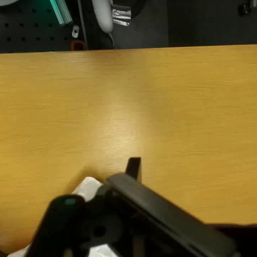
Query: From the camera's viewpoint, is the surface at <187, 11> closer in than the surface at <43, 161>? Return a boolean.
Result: False
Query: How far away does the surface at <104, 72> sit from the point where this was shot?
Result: 45.1 centimetres.
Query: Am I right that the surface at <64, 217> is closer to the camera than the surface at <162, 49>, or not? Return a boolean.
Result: True
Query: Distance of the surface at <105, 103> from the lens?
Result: 46.1 centimetres.
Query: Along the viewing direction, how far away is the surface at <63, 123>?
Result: 46.1 centimetres.
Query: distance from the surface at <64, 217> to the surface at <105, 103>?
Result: 37.4 centimetres.
